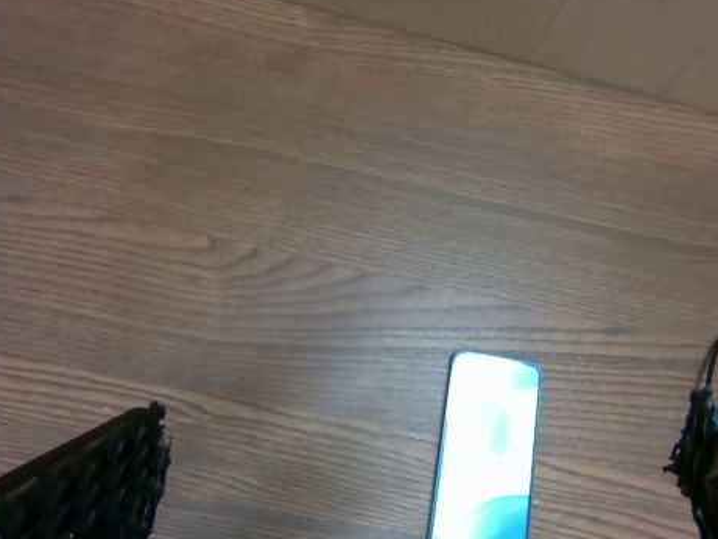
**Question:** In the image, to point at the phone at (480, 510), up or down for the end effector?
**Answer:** Go down to aim at the phone.

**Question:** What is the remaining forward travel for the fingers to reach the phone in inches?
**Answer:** Something like 7.5 inches.

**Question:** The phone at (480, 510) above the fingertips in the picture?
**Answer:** No.

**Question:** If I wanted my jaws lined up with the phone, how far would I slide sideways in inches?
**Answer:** About 2.2 inches right.

